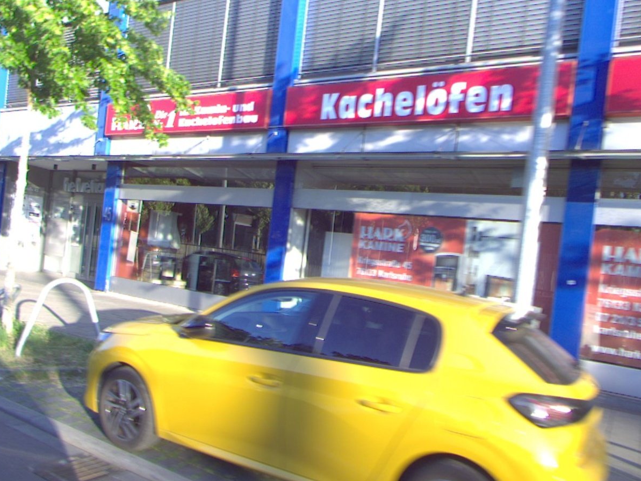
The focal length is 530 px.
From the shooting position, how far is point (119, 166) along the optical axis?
12.8 m

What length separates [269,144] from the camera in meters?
9.85

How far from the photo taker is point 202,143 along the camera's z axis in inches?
430

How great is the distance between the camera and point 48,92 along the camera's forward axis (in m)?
6.92

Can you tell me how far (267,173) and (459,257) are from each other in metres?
5.56

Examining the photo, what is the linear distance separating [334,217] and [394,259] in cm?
260

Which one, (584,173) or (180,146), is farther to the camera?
(180,146)

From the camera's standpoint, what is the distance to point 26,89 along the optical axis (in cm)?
688

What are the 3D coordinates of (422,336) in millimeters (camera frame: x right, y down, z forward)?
(585, 531, 3010)

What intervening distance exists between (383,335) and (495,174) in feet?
19.7

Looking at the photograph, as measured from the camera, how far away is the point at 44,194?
16.5 m

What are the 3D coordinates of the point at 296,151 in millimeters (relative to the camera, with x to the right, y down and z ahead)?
(-438, -1530, 9677)

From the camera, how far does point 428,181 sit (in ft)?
33.1

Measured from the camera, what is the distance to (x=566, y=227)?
7.39 metres

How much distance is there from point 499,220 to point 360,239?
7.80 ft

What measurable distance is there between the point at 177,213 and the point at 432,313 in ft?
38.1

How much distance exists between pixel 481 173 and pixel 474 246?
1.33m

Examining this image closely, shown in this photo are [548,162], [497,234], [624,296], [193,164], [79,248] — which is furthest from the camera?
[79,248]

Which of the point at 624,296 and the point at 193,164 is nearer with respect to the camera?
the point at 624,296

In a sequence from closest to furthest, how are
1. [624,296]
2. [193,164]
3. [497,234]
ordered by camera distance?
[624,296] → [497,234] → [193,164]

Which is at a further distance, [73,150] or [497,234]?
[73,150]

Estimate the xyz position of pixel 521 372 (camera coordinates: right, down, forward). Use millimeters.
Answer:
(1070, 676, 2779)

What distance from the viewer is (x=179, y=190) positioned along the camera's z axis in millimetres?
11741
